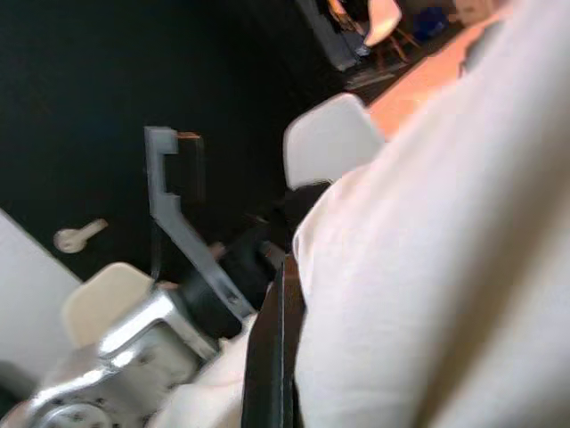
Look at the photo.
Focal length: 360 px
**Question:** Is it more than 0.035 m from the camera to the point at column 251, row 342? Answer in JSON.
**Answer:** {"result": true}

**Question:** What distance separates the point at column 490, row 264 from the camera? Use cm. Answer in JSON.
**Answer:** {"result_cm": 5.7}

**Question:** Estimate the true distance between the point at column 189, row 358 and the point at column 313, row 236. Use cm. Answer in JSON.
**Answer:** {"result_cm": 14.4}

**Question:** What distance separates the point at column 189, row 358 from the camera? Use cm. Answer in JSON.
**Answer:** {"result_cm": 19.1}

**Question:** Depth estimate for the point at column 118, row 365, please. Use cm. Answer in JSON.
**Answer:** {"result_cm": 17.9}

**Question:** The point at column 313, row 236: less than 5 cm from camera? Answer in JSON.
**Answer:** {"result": false}

